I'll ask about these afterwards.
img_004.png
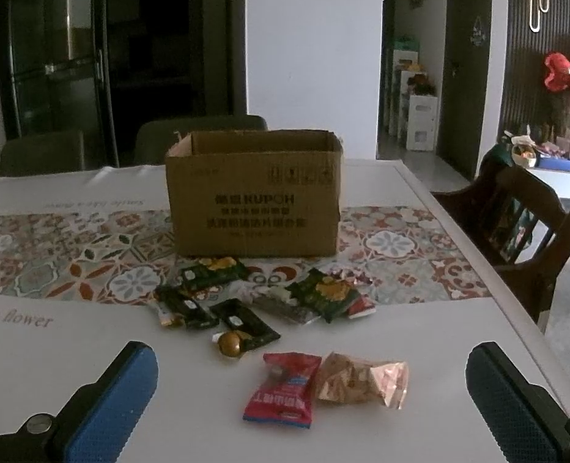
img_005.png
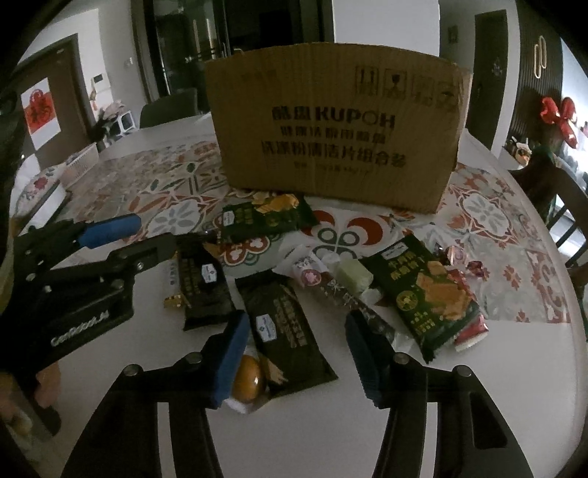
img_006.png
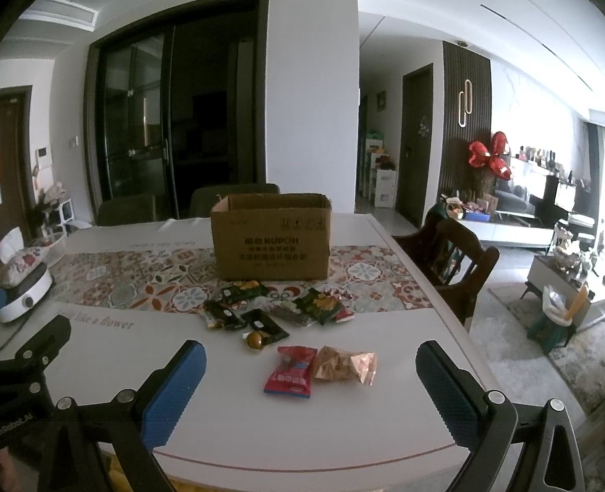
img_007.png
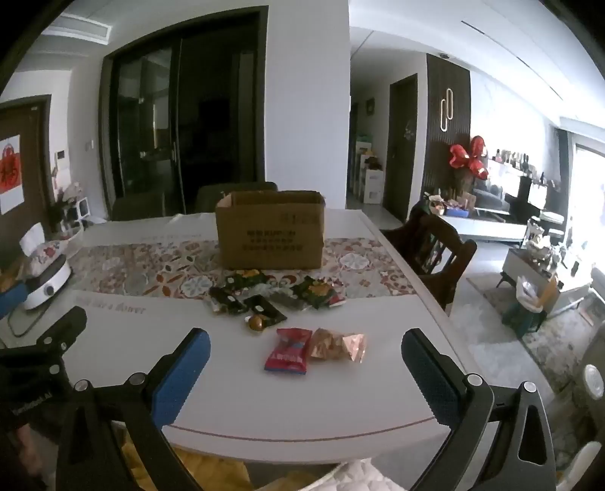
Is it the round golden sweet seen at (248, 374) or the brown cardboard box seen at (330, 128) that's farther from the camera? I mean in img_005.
brown cardboard box
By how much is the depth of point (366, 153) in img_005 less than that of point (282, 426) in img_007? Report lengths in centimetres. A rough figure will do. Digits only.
5
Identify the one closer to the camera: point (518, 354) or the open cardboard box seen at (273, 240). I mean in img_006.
open cardboard box seen at (273, 240)
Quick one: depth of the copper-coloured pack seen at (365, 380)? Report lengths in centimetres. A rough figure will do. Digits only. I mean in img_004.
29
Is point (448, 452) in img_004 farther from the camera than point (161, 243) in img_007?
No.
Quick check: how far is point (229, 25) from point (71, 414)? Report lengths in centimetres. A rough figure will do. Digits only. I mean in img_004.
177
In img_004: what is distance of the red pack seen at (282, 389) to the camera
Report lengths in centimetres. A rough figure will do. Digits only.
30
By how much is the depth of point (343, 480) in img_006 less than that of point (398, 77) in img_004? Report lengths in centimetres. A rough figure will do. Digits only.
362
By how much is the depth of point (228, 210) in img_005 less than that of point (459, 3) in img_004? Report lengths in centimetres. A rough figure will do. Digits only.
254
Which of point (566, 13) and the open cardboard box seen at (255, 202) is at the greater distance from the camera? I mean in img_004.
point (566, 13)
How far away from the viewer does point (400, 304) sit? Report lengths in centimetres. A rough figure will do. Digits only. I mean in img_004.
43
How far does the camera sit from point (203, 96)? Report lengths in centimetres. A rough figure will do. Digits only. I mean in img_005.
136
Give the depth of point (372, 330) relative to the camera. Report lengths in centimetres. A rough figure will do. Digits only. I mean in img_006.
38
